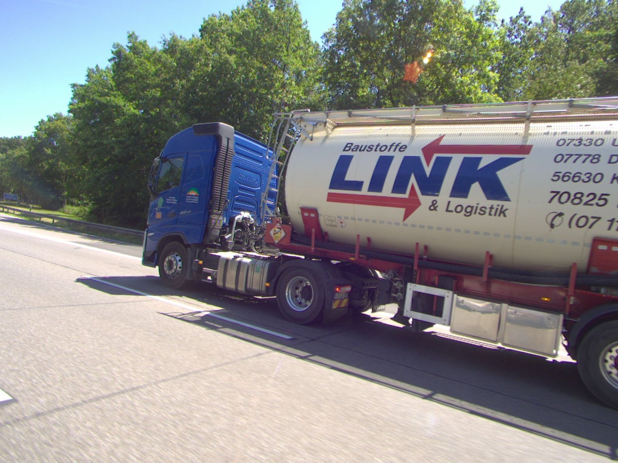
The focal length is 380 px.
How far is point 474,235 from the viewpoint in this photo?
18.3 ft

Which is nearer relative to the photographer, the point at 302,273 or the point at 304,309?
the point at 302,273

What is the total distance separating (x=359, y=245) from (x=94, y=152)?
30.6 metres

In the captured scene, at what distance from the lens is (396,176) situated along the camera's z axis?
597cm

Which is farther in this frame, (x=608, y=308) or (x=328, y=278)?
(x=328, y=278)

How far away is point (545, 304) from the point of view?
516 cm

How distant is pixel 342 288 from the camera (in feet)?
22.0

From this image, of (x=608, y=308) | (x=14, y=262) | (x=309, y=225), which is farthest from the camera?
(x=14, y=262)

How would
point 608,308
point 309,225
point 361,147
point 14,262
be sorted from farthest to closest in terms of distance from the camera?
point 14,262
point 309,225
point 361,147
point 608,308

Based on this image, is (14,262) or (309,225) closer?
(309,225)

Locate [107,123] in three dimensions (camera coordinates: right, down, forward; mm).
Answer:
(-17567, -9112, 34764)

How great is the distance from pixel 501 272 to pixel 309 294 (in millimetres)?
3137

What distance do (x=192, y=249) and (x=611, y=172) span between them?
7822 millimetres

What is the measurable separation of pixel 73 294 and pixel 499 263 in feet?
24.0

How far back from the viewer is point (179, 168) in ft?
28.1

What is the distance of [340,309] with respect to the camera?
21.9ft

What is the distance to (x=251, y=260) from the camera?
26.2ft

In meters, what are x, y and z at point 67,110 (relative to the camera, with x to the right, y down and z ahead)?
(-19.12, -9.20, 31.68)

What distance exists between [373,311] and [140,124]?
29171 millimetres

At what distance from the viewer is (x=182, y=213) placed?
881 cm

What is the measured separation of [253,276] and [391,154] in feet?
11.3

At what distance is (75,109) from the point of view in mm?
31000

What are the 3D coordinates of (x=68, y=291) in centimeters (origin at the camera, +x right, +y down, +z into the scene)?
(-451, 109, 744)
